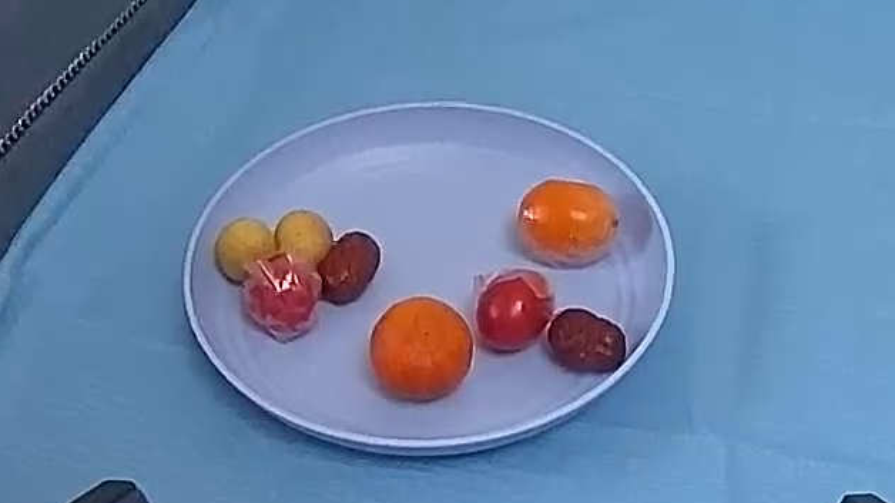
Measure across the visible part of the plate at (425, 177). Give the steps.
Actual size ~ 19.9 cm
Edges: (184, 279), (671, 279)
Size in pixels = 671 - 184 = 487 px
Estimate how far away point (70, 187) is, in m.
0.476
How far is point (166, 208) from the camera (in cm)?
48.1
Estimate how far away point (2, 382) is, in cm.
39.8
